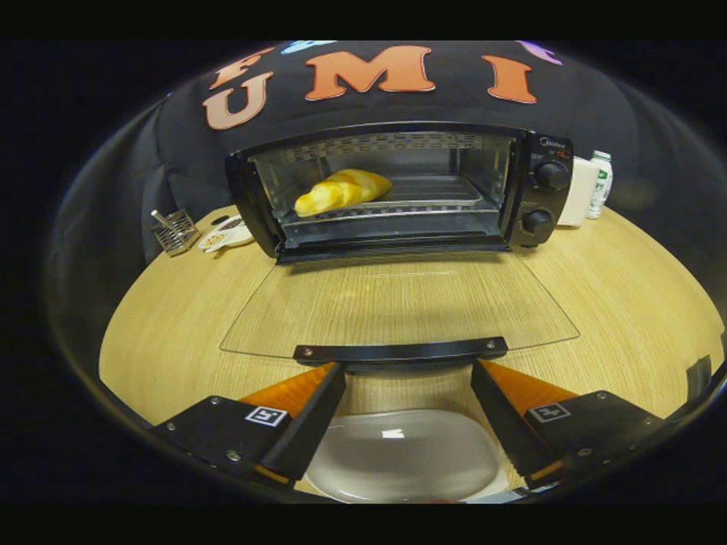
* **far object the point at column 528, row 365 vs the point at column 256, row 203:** The point at column 256, row 203.
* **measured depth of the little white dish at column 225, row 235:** 46 cm.
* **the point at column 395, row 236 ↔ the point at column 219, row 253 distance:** 34 cm.
